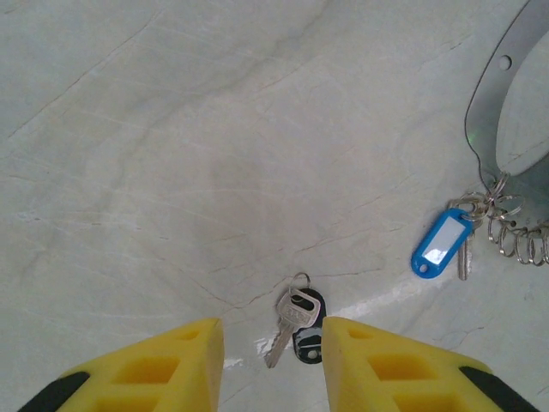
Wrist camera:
Query: With y measured upward from the image's bottom edge, is the y of the blue oblong plastic tag near (450,229) greater than the y of the black-tagged key near (307,338)?
Result: yes
Query: If you slide a sheet of paper down over the printed photo from its top edge, which of the blue oblong plastic tag near (450,229) or the black-tagged key near (307,338) gets hidden first?
Result: the blue oblong plastic tag
Query: Copying the photo's arrangement of the black-tagged key near (307,338) and the blue oblong plastic tag near (450,229) onto a shelf, which side would the blue oblong plastic tag near (450,229) occupy, right or left?
Result: right
Query: Splitting the image with a vertical line between the black-tagged key near (307,338) and the blue oblong plastic tag near (450,229), is the black-tagged key near (307,338) in the left or right part?
Result: left
